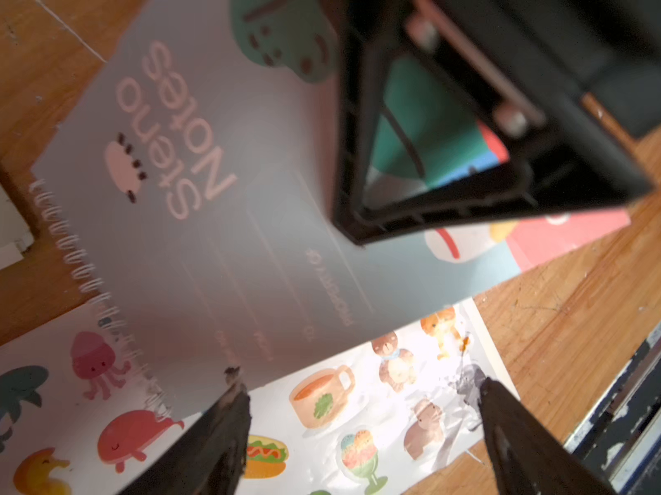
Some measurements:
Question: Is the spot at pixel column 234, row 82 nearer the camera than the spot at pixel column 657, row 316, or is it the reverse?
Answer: the spot at pixel column 234, row 82

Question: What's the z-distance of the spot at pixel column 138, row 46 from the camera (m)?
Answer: roughly 0.118m

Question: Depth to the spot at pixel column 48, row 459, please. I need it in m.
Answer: roughly 0.167m

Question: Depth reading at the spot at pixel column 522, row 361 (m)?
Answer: roughly 0.188m

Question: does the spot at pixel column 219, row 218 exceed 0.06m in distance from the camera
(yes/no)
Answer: yes

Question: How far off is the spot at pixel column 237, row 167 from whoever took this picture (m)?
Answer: roughly 0.112m

